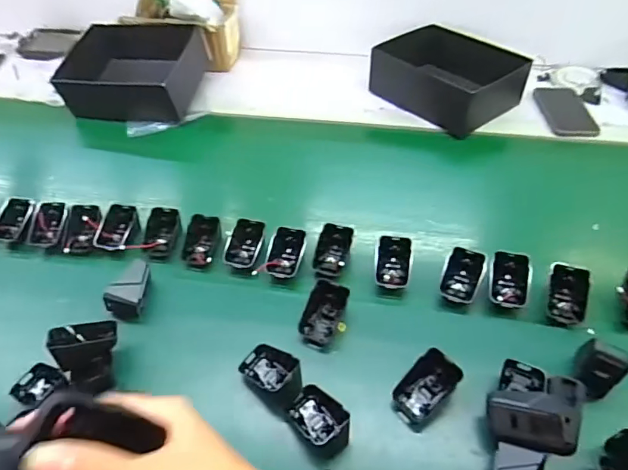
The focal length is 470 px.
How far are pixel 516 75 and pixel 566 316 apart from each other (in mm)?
479

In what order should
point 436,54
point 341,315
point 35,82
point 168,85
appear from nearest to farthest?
point 341,315 < point 168,85 < point 436,54 < point 35,82

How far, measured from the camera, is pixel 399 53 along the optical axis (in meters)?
0.96

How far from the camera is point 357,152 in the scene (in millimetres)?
1113

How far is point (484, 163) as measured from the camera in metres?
1.06

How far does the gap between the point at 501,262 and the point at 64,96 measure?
0.83 metres

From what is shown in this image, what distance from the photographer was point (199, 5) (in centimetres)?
98.1

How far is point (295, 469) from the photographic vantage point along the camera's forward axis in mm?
485

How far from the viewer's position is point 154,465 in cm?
23.7

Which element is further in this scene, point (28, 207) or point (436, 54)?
point (436, 54)

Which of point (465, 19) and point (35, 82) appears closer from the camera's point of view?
point (35, 82)

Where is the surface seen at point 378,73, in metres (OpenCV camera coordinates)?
(0.122, -0.308, 0.890)

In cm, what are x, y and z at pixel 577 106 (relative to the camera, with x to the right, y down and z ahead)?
(47.3, -23.1, 83.9)

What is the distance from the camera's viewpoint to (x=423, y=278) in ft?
2.11

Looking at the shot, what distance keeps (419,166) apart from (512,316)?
600 millimetres

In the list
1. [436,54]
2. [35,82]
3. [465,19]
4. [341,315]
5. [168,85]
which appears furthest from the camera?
[465,19]

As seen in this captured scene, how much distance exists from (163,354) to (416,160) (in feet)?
2.42

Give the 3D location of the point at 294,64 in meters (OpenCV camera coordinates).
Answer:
(-0.046, -0.393, 1.076)

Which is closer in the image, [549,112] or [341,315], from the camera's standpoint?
[341,315]

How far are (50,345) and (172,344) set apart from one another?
150 mm

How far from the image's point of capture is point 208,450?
0.26 metres

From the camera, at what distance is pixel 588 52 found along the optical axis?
3.625ft

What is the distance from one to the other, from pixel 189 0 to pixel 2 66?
48.9 centimetres
